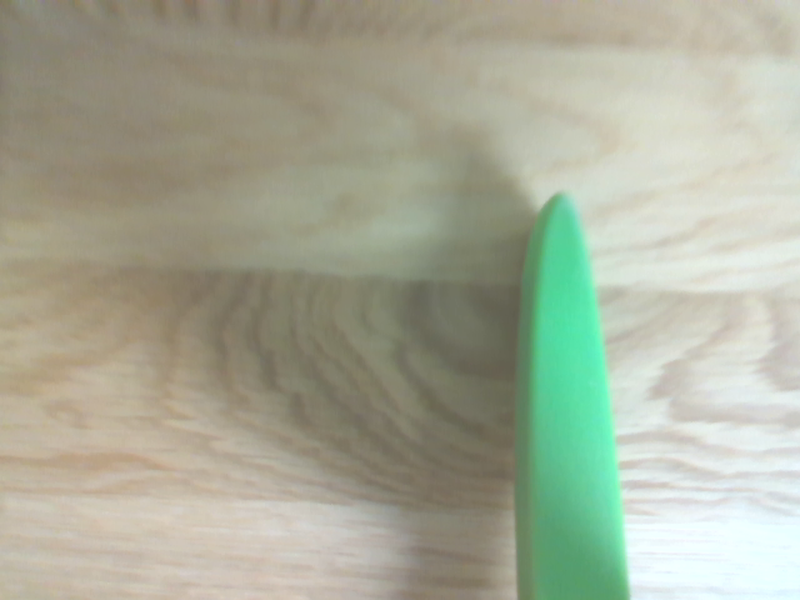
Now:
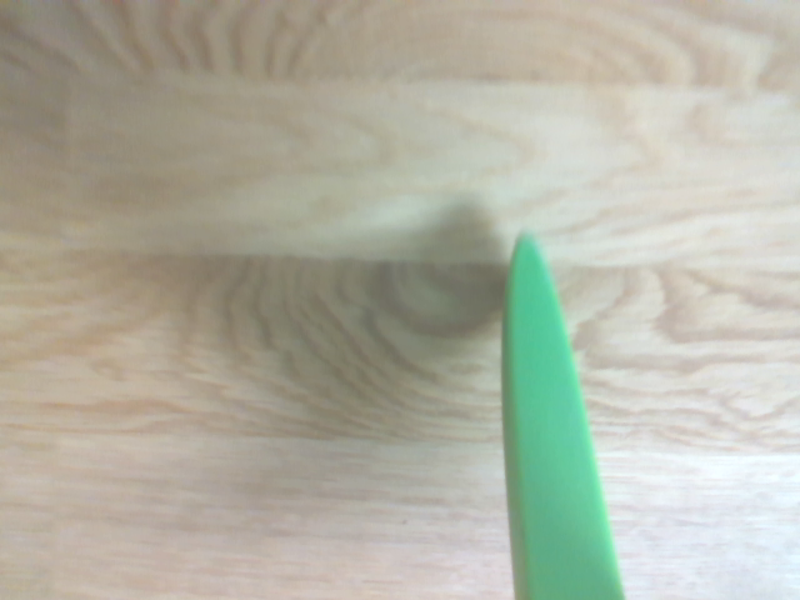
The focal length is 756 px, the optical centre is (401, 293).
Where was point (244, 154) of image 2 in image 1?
[240, 137]
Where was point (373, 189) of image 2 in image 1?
[408, 187]
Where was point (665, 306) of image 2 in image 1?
[773, 344]
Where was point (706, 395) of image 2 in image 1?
out of view
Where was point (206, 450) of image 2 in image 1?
[192, 515]
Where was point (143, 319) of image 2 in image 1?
[109, 350]
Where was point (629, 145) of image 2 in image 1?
[740, 136]
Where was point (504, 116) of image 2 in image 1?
[581, 94]
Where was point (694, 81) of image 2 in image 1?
out of view
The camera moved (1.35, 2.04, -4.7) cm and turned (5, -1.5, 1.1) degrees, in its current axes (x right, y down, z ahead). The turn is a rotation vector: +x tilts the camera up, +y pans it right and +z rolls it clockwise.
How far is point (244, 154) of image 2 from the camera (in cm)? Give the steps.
In image 1: (240, 137)
Lens distortion: small
With the camera's turn undone = (240, 137) rotated by (-5, 1.5, -1.1) degrees = (260, 208)
Shift in y = 208 - 154 = 54 px
Pixels from centre = 208 - 293 = -85 px
Depth = (focal length * move down - pixels from centre * move ahead) / shift = (756 * 2.04 - (-85) * (-4.7)) / 54 = (1542.24 - 399.5) / 54 = 1142.74 / 54 = 21.2 cm
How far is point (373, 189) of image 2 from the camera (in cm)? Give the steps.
In image 1: (408, 187)
Lens distortion: small
With the camera's turn undone = (408, 187) rotated by (-5, 1.5, -1.1) degrees = (426, 253)
Shift in y = 253 - 189 = 64 px
Pixels from centre = 253 - 293 = -40 px
Depth = (focal length * move down - pixels from centre * move ahead) / shift = (756 * 2.04 - (-40) * (-4.7)) / 64 = (1542.24 - 188) / 64 = 1354.24 / 64 = 21.2 cm
